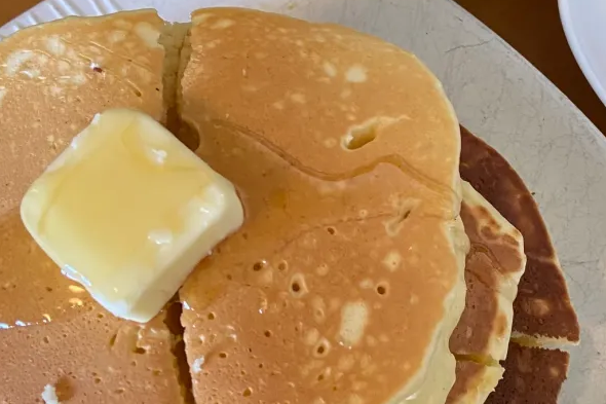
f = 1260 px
### Is the pancake @ <318, 234> less than 100 millimetres from the camera?
A) Yes B) No
B) No

### Range to the melting butter @ <129, 213>?
A) 305 millimetres B) 173 millimetres
A) 305 millimetres

### Does point <0, 169> fall at a range of less than 700 millimetres from the camera?
A) No B) Yes
B) Yes

### How far off is point <230, 311> from whoever took this picture?
A) 1293 millimetres B) 154 millimetres C) 636 millimetres D) 313 millimetres
D) 313 millimetres

